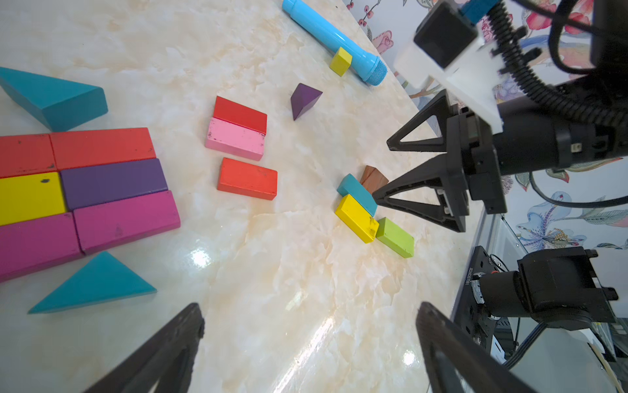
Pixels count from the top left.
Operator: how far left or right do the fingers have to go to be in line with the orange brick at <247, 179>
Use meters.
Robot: left: 0.065 meters
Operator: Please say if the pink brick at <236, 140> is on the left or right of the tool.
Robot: left
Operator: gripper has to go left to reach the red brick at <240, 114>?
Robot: yes
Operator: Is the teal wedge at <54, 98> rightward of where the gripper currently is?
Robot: no
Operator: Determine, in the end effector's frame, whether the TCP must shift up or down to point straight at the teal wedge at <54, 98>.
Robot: up
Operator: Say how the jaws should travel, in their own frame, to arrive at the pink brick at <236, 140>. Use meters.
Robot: left: 0.082 meters, up: 0.026 meters, forward: 0.177 meters
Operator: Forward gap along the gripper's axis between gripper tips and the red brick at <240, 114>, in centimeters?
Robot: 20.4 centimeters
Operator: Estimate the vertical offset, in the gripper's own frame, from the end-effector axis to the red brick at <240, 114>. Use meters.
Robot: up: 0.047 meters
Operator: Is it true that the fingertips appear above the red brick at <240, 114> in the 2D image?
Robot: no
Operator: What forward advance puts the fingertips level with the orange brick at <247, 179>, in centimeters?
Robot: 14.6 centimeters
